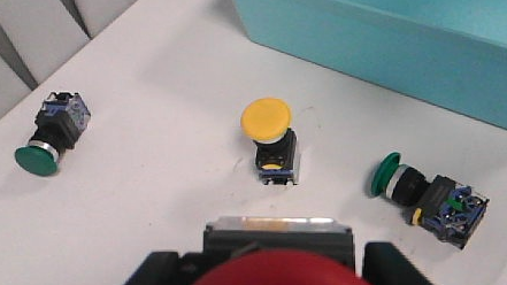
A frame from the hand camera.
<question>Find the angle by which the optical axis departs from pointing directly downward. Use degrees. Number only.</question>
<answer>37</answer>
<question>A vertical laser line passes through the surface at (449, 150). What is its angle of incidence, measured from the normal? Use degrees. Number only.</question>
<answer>0</answer>
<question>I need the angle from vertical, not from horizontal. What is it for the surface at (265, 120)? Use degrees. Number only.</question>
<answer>87</answer>
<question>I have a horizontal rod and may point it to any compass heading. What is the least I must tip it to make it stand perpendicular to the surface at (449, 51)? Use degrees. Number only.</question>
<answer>5</answer>
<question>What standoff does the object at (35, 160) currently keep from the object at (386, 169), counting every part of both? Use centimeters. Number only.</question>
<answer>27.2</answer>
